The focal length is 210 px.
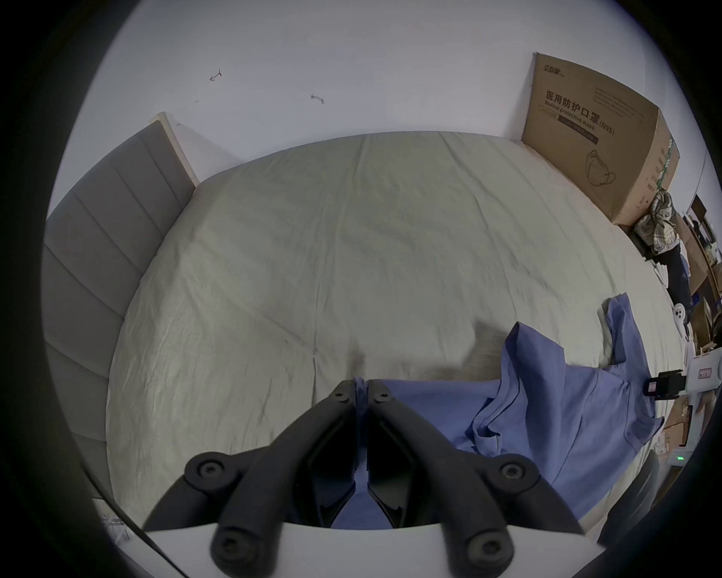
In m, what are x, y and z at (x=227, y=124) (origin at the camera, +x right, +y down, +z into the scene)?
(-0.501, -0.617, 0.542)

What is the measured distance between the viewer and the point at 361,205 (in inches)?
15.57

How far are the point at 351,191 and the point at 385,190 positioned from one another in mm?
73

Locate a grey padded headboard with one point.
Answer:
(98,242)

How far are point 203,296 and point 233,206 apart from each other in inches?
11.06

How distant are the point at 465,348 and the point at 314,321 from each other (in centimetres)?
19.1

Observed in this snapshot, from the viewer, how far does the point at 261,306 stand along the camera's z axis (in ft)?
0.956

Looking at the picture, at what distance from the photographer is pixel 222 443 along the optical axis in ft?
0.609

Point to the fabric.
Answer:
[547,409]

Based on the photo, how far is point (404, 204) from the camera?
1.268 ft

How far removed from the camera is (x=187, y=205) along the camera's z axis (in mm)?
580

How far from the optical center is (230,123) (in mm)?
544

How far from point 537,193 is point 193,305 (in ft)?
2.685

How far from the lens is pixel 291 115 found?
22.98 inches

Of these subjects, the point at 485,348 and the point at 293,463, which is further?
the point at 485,348

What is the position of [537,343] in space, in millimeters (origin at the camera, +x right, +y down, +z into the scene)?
(195, 60, 180)

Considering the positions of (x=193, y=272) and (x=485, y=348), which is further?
(x=193, y=272)

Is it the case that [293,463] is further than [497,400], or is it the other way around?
[497,400]

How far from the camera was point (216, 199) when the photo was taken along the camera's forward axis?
526mm
